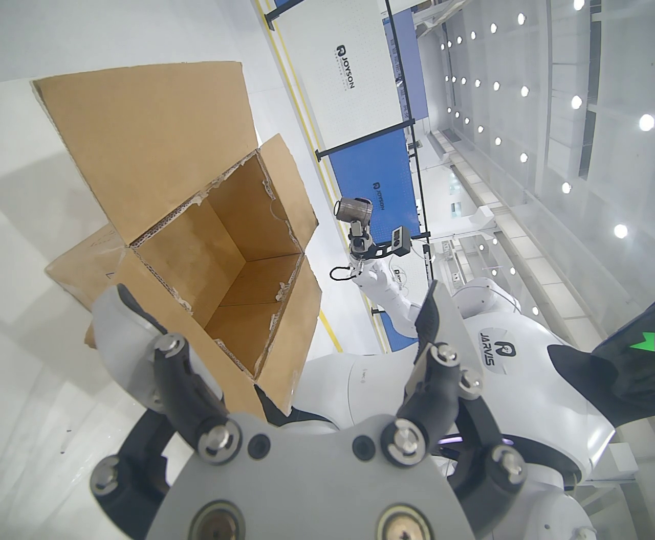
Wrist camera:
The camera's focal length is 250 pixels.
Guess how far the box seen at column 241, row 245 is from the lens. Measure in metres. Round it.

0.57 m

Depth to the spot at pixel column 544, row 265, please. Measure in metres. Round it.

4.91 m

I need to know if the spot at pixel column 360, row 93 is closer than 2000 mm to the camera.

No

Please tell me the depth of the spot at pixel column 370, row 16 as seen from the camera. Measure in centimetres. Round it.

207 cm

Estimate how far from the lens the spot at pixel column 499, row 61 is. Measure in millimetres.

4861 mm

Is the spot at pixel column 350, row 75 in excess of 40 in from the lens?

Yes

